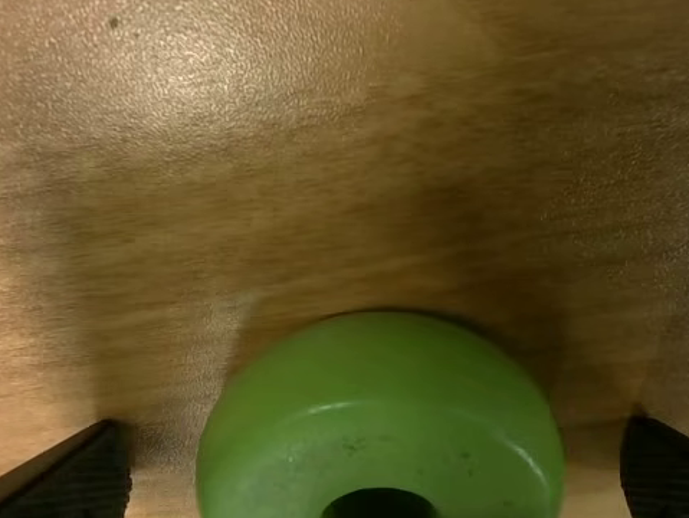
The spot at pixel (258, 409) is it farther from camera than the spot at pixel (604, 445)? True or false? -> False
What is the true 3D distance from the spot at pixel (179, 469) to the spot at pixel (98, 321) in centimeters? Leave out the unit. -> 3.2
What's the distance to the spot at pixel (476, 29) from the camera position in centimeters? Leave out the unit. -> 6.2
